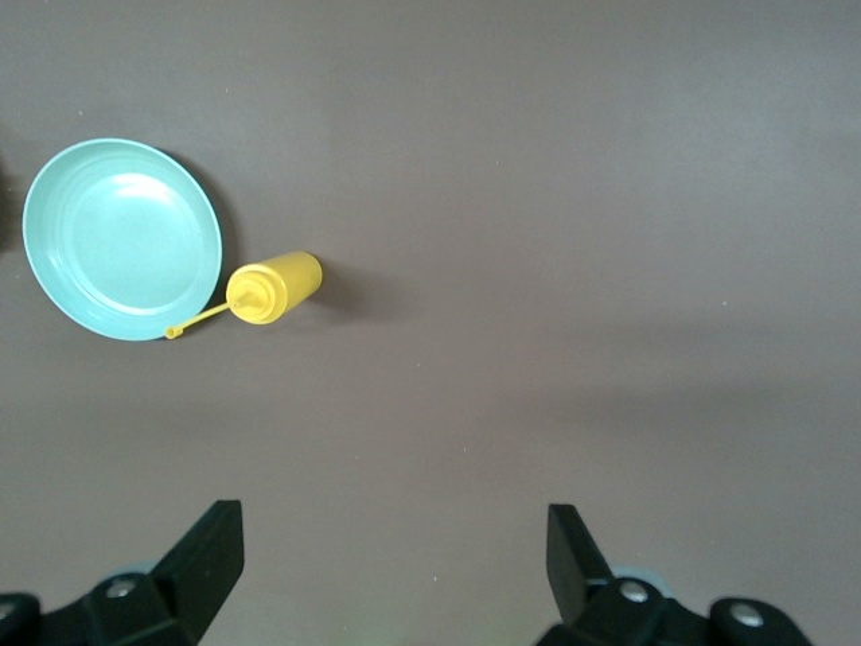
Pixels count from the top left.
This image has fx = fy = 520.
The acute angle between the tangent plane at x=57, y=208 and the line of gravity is 63 degrees.
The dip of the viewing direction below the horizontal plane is 77 degrees.
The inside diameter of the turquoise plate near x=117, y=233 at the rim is 183 mm.
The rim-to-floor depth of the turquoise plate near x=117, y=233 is 20 mm.
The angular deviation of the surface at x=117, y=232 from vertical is 88 degrees.
